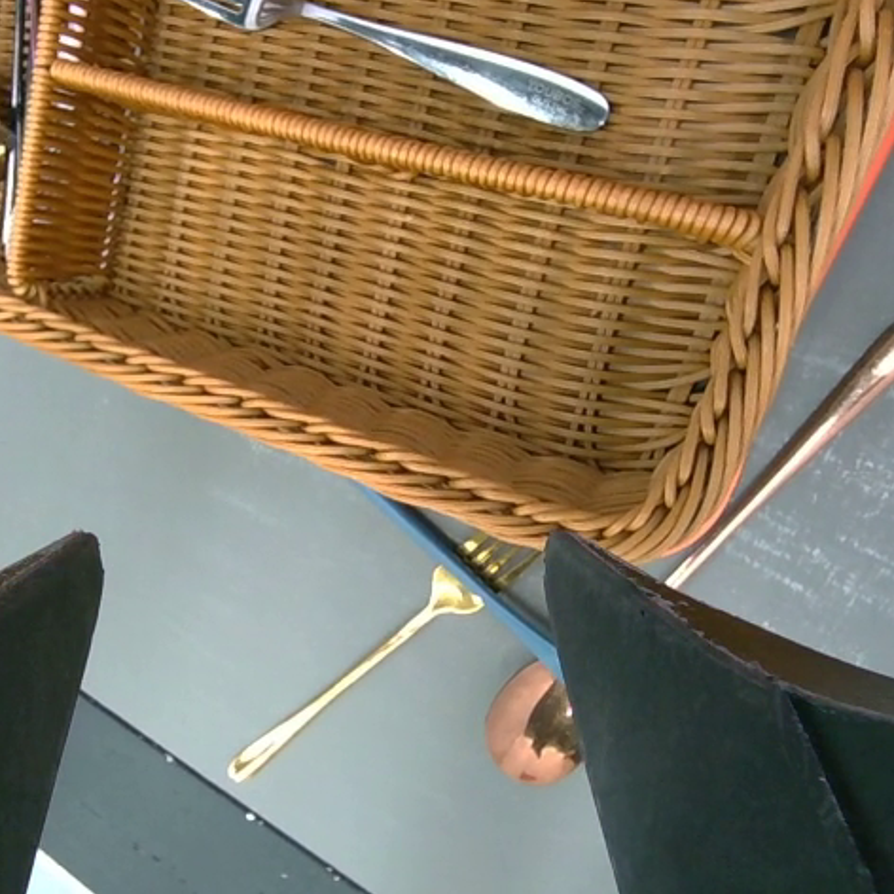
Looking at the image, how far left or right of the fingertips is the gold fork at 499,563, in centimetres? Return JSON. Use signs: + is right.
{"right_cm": 6.7}
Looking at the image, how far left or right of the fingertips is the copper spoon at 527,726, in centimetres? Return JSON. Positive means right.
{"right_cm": 7.5}
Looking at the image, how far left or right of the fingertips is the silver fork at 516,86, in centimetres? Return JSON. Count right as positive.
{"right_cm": 6.4}
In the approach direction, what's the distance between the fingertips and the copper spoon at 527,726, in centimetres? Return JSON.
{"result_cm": 1.9}
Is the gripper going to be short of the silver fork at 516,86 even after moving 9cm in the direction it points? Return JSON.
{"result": true}
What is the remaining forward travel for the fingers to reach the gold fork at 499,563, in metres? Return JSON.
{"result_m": 0.073}
